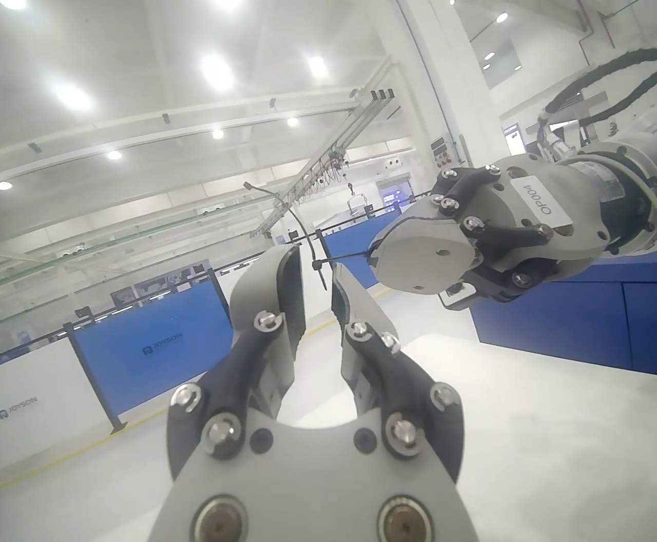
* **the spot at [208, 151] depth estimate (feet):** 16.2
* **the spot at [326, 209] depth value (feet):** 18.4
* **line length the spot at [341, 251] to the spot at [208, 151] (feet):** 12.1
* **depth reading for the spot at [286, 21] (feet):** 11.9
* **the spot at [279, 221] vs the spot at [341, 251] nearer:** spot at [341, 251]
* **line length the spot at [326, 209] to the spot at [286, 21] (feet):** 10.7
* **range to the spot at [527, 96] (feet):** 16.1
